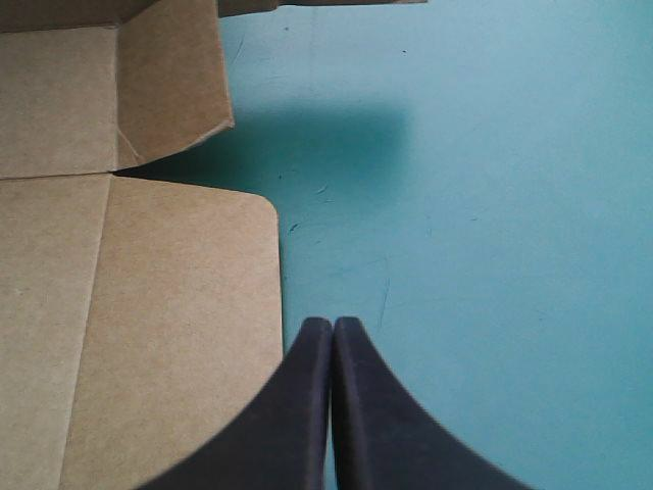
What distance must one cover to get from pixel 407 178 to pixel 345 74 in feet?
0.32

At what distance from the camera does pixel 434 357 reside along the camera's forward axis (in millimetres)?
243

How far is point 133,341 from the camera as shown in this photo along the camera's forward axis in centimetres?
24.3

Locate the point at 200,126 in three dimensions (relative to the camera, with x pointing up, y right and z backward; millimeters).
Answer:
(49, -64, -260)

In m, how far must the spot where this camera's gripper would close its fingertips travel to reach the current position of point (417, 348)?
0.13

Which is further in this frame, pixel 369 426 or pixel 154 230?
pixel 154 230

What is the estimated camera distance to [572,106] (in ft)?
1.08

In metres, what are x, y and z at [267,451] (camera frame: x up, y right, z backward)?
(-0.030, -0.008, -0.067)

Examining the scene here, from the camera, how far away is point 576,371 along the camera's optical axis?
0.781 feet

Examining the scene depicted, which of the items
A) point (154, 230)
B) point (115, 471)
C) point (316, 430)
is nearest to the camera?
point (316, 430)

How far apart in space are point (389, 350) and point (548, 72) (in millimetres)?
227

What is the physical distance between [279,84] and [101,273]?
17.1cm

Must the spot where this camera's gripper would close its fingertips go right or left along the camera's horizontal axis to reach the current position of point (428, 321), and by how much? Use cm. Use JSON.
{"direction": "right", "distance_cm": 5.0}

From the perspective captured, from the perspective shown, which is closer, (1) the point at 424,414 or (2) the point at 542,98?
(1) the point at 424,414

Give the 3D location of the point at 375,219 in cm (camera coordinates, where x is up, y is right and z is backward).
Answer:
(0.1, 2.9, -28.6)

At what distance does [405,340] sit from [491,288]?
5.4cm

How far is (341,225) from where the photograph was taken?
285mm

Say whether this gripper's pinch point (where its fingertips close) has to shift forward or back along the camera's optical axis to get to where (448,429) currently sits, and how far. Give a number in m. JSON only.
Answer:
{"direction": "forward", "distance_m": 0.104}

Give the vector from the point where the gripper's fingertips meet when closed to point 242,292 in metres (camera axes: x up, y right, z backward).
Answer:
(-0.004, -0.043, -0.132)

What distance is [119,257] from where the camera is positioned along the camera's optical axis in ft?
0.87

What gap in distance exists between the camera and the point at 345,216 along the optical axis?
287 mm

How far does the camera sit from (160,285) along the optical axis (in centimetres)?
25.7

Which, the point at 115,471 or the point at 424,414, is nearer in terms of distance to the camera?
the point at 424,414

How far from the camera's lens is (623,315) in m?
0.25

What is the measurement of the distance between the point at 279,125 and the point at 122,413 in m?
0.19

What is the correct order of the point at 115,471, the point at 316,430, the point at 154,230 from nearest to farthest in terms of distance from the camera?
the point at 316,430 < the point at 115,471 < the point at 154,230

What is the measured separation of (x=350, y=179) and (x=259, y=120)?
75mm
